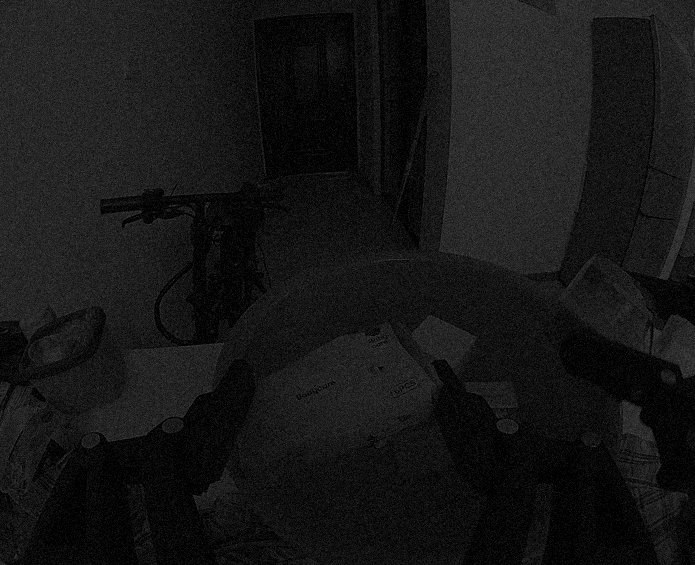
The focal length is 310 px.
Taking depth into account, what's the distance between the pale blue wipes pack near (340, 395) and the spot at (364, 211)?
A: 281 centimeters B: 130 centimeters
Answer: A: 281 centimeters
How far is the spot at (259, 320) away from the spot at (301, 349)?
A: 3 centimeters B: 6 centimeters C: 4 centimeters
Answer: B: 6 centimeters
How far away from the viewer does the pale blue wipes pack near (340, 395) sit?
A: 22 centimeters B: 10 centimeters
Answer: B: 10 centimeters
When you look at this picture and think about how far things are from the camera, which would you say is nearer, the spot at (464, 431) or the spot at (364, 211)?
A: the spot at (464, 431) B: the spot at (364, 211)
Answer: A: the spot at (464, 431)
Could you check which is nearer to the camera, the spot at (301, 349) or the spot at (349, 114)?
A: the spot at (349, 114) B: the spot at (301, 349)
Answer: B: the spot at (301, 349)
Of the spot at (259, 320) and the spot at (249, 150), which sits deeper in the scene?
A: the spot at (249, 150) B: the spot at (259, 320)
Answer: A: the spot at (249, 150)
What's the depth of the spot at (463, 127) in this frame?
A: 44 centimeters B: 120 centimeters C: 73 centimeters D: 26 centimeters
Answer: B: 120 centimeters
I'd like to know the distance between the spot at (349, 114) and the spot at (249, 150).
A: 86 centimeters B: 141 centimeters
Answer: B: 141 centimeters
